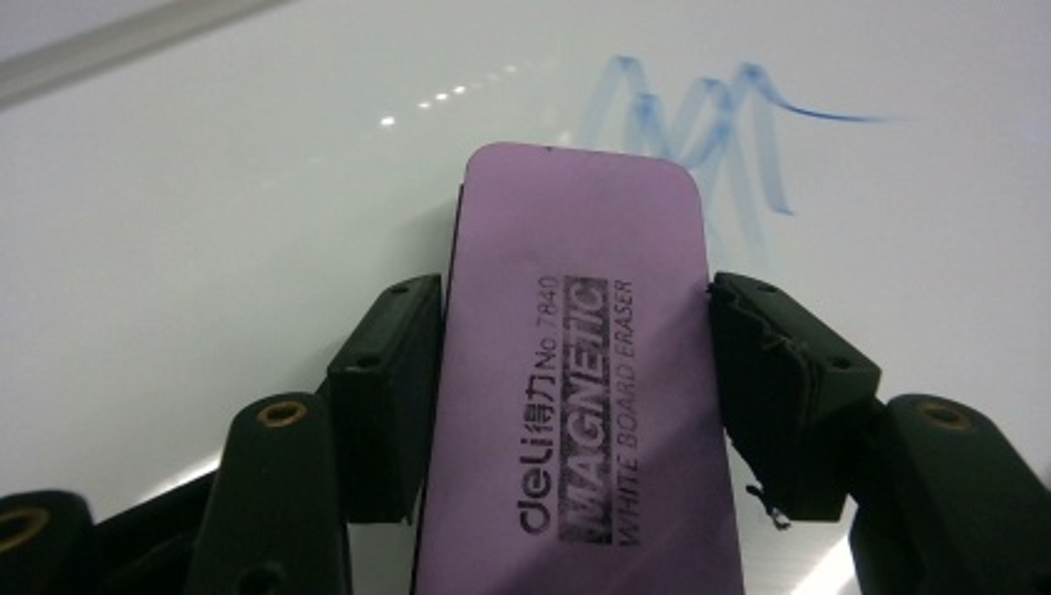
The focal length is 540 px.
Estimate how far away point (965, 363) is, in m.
0.131
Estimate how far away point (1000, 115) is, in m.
0.170
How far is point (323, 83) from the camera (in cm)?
15.7
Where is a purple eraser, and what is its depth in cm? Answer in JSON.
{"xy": [578, 504], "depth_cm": 7.5}
